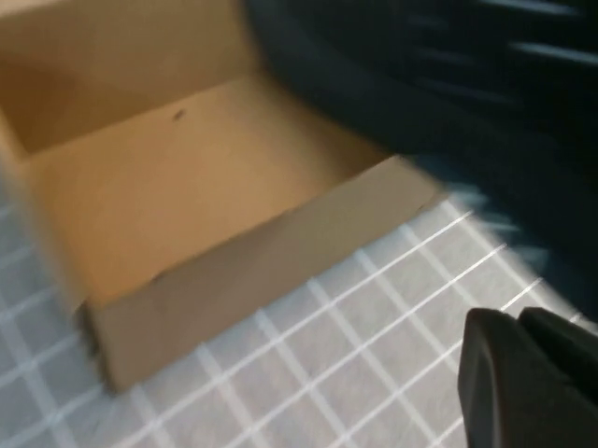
[request] For this image, is the camera closer to the spot at pixel <586, 421> or not, when compared with the spot at pixel <202, 318>?
[reply] Yes.
[request] How much deeper does the spot at pixel <417, 241> sit in the image than the spot at pixel <187, 270>?
[reply] Around 17.9 centimeters deeper.
[request] Compute the norm of the vector from the spot at pixel <417, 241> to the spot at pixel <202, 318>.
[reply] Straight line: 20.1 centimeters.
